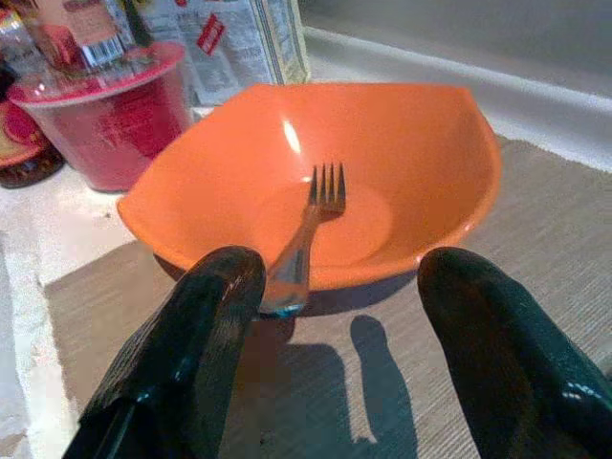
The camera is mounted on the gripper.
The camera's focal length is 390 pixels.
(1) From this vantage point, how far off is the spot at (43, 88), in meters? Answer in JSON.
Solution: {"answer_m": 0.283}
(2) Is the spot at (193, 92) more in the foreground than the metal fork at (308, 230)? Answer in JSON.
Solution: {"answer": false}
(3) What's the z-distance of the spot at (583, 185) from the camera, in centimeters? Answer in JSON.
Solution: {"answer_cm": 24.6}
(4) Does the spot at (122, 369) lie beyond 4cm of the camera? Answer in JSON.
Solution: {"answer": true}
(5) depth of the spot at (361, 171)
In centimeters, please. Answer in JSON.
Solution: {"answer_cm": 25.8}
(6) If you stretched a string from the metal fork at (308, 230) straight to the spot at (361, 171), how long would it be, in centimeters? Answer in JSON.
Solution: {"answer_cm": 5.9}
